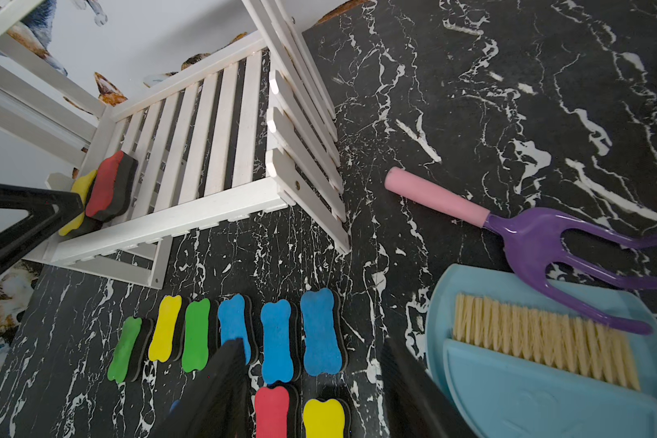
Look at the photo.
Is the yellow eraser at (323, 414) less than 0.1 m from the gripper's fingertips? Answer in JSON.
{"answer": false}
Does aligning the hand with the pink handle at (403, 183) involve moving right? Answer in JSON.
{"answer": true}
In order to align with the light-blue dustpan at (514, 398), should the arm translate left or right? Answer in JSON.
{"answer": "right"}
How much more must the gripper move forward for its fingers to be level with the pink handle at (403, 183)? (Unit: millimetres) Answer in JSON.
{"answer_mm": 206}
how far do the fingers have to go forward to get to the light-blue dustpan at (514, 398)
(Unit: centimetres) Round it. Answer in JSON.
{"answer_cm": 6}
